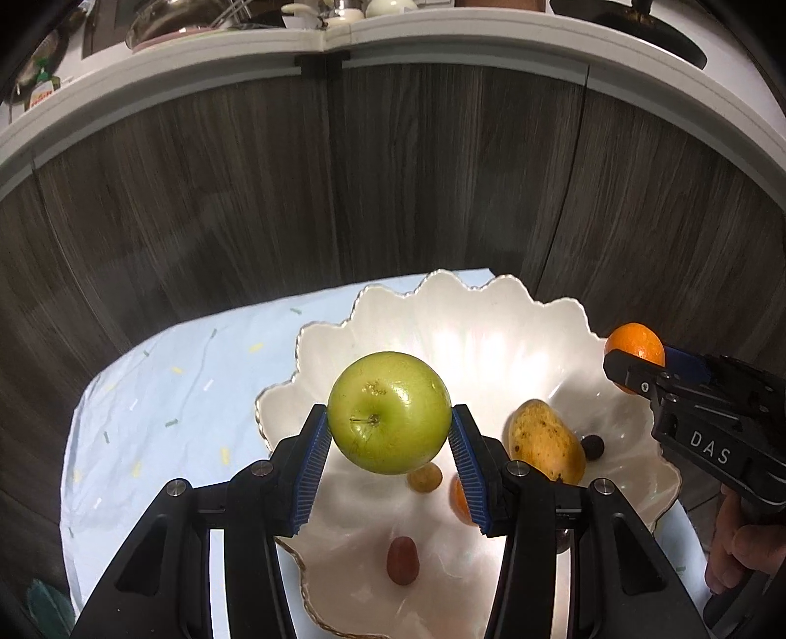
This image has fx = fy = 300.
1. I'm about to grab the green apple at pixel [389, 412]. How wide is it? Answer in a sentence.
The span of the green apple at pixel [389, 412] from edge to edge is 4.5 cm.
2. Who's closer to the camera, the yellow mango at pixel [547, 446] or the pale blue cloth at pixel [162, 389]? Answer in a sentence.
Of the yellow mango at pixel [547, 446] and the pale blue cloth at pixel [162, 389], nearest the camera position is the yellow mango.
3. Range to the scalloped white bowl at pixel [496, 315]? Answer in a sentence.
In camera coordinates, the scalloped white bowl at pixel [496, 315] has a depth of 25.3 cm.
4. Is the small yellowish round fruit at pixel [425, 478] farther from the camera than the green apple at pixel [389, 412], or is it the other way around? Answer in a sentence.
Given the small yellowish round fruit at pixel [425, 478] and the green apple at pixel [389, 412], the farther one from the lens is the small yellowish round fruit.
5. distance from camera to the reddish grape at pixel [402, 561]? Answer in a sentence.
The reddish grape at pixel [402, 561] sits 13.7 cm from the camera.
